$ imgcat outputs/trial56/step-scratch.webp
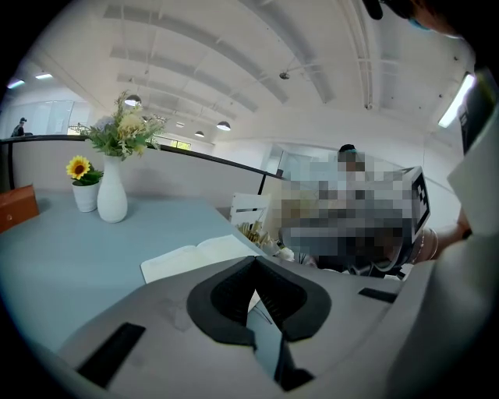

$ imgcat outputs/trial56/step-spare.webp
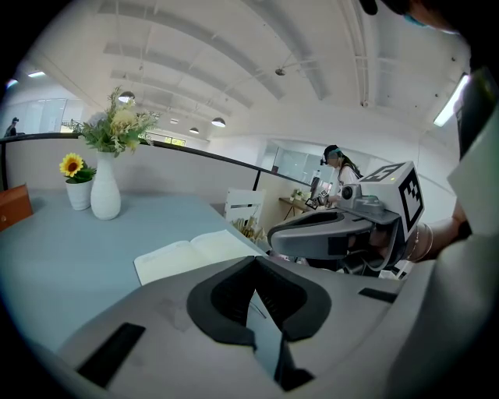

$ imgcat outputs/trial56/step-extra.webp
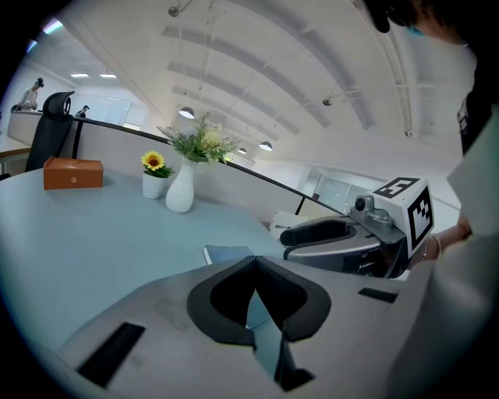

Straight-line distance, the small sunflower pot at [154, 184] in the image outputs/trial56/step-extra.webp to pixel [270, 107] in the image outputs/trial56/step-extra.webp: 4627 mm.
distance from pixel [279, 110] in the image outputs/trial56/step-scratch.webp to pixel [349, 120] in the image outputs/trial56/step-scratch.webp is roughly 2328 mm
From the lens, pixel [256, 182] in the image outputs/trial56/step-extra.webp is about 819 mm away.
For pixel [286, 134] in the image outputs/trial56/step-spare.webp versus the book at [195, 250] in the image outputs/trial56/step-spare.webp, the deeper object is pixel [286, 134] in the image outputs/trial56/step-spare.webp.
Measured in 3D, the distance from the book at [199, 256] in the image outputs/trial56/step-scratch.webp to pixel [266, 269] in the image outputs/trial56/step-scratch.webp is 243 mm.
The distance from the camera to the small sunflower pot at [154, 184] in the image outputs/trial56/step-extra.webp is 378 mm.
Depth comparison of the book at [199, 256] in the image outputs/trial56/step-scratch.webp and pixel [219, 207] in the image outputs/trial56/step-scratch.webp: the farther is pixel [219, 207] in the image outputs/trial56/step-scratch.webp.
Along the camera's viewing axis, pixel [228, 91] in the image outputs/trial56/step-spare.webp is 3262 mm out.
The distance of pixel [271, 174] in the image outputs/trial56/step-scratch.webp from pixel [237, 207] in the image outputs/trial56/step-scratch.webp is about 584 mm.
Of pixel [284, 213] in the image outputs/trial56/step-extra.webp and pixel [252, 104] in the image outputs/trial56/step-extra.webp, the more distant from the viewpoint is pixel [252, 104] in the image outputs/trial56/step-extra.webp.
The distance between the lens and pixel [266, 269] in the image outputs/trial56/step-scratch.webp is 86 mm.
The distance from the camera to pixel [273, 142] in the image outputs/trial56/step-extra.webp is 5461 mm.
